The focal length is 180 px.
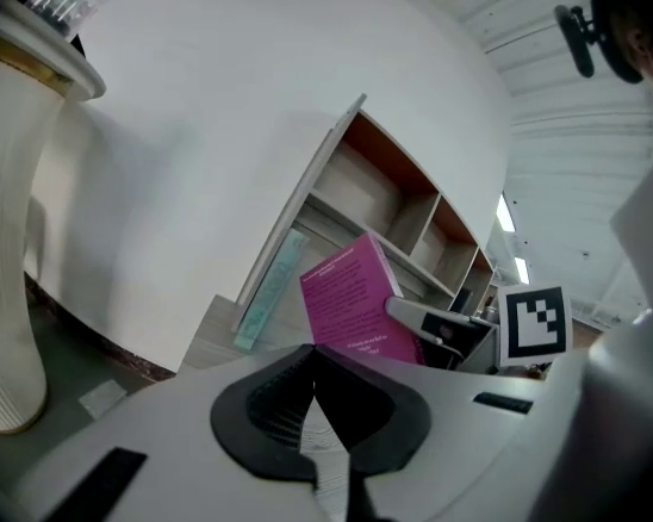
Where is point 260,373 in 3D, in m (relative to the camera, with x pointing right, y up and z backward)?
(-0.029, -0.050, -0.069)

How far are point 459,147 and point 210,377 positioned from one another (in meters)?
0.996

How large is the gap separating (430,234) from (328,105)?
1.842ft

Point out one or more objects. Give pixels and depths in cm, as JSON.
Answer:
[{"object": "pink cover", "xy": [352, 305], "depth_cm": 25.8}, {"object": "teal book", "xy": [269, 289], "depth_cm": 30.7}]

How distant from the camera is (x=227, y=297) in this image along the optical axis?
444 millimetres

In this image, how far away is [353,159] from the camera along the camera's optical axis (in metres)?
0.474

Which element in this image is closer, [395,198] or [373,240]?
[373,240]

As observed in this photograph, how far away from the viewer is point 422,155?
551mm

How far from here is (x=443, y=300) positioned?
0.606 metres

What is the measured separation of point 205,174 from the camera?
0.359 metres

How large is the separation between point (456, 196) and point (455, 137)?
257 millimetres

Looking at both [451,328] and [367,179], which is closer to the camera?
[451,328]

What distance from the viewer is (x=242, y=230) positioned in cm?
42.1

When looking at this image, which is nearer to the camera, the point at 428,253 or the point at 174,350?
the point at 174,350

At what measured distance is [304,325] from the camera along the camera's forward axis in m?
0.545

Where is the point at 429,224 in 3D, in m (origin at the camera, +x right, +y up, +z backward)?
(0.388, 0.136, -0.626)

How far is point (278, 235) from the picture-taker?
0.333 metres

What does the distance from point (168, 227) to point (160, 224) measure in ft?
0.081
